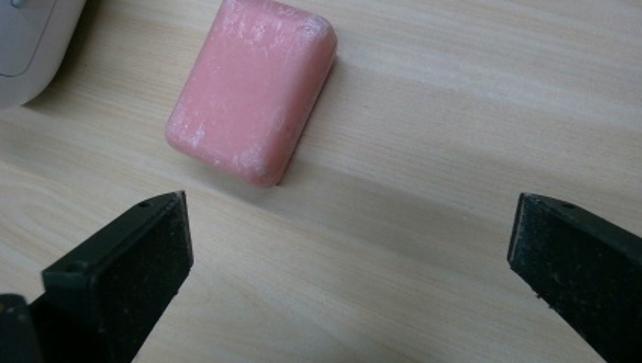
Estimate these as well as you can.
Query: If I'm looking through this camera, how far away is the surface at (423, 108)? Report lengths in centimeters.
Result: about 14.8 cm
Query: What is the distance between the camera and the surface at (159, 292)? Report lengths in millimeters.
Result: about 76 mm
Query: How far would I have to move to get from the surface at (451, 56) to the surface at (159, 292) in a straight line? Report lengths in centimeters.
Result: about 14.6 cm
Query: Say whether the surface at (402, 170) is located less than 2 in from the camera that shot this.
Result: no
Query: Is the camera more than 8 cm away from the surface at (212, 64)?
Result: yes
